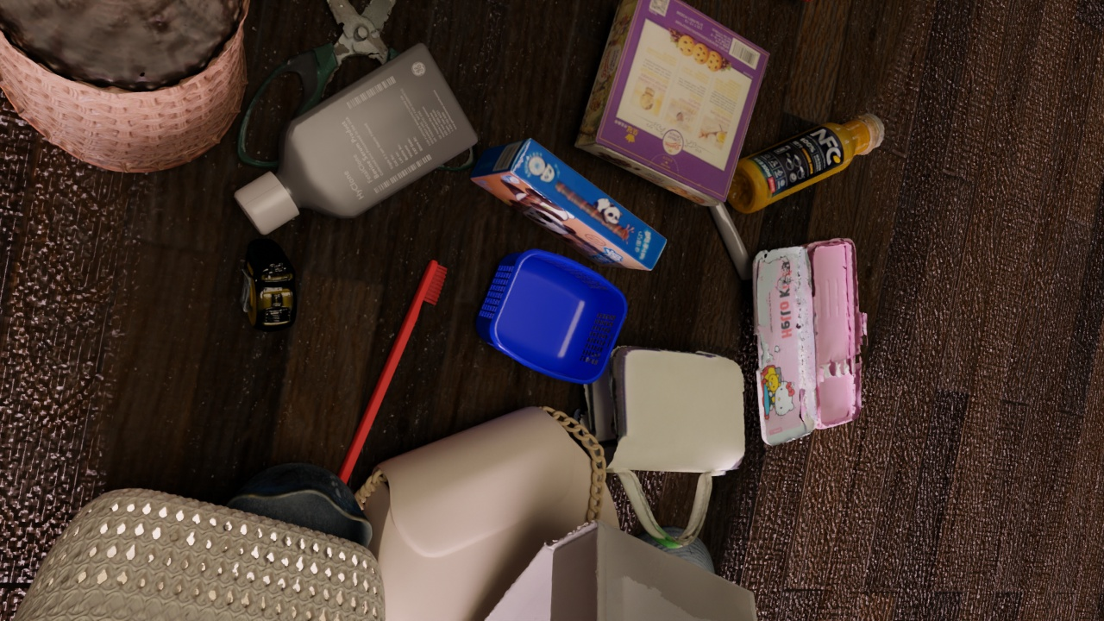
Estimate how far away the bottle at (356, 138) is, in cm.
58.6
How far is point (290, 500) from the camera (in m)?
0.565
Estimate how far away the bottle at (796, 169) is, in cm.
79.5
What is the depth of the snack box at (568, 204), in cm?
66.1
